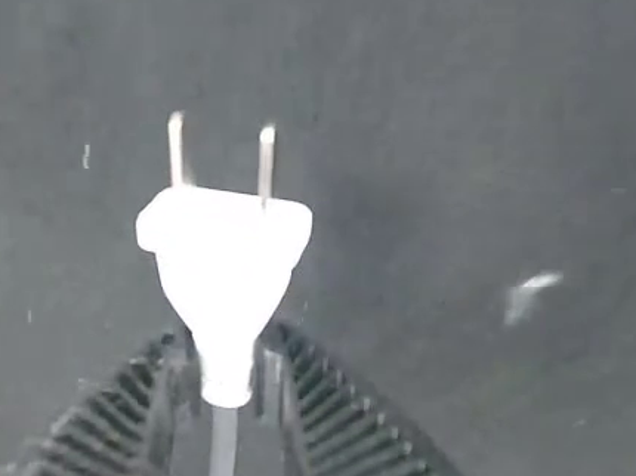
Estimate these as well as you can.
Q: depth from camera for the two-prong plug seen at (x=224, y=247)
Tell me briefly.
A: Approximately 4.4 inches.
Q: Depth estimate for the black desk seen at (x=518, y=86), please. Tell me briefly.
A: About 6.0 inches from the camera.
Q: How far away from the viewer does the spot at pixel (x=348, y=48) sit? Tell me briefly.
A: Its depth is about 5.7 inches.
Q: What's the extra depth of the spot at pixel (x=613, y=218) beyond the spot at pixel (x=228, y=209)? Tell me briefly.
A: My estimate is 2.2 inches.
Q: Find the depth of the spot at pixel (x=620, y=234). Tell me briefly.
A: Depth: 6.7 inches.
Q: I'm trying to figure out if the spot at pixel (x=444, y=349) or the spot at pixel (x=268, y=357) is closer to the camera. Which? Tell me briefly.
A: The spot at pixel (x=268, y=357) sits closer.
